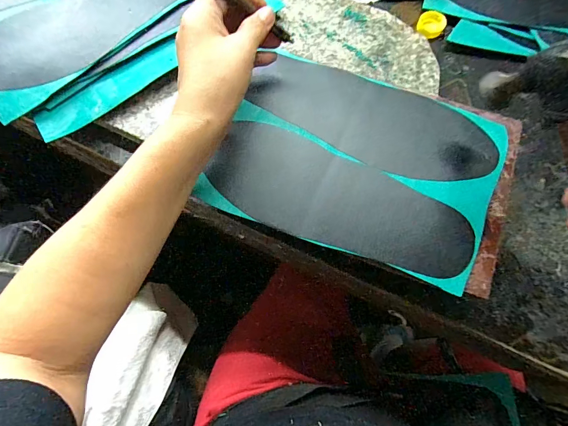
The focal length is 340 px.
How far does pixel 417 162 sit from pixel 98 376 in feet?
1.340

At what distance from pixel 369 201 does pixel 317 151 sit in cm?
6.6

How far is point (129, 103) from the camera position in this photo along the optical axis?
1.171 ft

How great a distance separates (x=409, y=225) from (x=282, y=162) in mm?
125

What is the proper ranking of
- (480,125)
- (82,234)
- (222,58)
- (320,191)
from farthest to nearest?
(480,125) > (320,191) > (222,58) > (82,234)

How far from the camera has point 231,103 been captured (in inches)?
10.13

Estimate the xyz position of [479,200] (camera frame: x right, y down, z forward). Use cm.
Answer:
(17.0, -1.1, 31.2)

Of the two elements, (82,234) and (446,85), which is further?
(446,85)

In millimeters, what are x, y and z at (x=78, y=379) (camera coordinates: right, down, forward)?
(-150, 121, 231)

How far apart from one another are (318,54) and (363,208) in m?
0.198

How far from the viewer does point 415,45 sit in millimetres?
401

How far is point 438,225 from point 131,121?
0.318 meters

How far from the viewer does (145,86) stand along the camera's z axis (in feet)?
1.180

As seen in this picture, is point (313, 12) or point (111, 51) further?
point (313, 12)

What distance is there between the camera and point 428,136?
1.097 feet

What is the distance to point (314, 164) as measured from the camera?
12.36 inches

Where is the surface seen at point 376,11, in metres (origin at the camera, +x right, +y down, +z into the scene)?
(0.107, -0.237, 0.412)

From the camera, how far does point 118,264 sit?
0.236 meters

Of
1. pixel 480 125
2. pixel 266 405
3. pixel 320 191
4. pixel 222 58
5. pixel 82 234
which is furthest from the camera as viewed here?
pixel 266 405

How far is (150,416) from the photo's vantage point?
1.307 feet

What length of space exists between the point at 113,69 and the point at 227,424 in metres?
0.406

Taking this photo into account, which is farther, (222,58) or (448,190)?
(448,190)

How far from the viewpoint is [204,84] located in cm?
24.5
